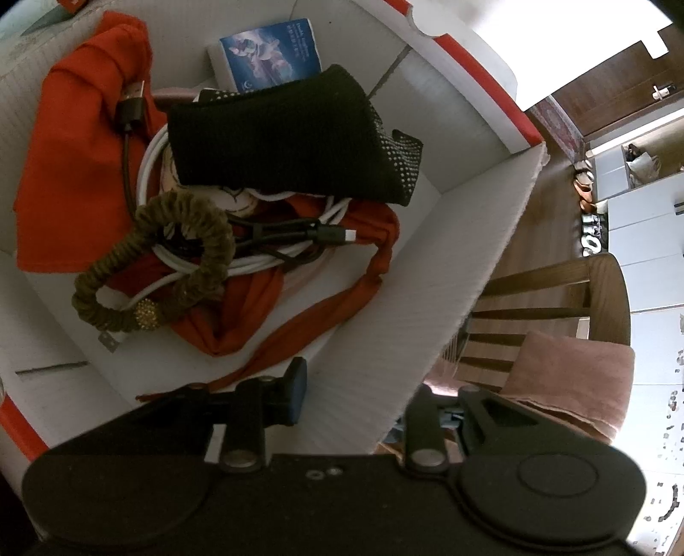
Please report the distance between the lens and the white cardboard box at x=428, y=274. Approx. 15.2 centimetres.
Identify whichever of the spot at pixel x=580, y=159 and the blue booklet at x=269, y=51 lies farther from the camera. The spot at pixel x=580, y=159.
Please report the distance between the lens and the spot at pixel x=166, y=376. Approx. 16.5 centimetres.
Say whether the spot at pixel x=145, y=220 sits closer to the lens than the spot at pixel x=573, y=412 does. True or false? True.
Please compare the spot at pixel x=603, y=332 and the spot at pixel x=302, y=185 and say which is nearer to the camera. The spot at pixel x=302, y=185.
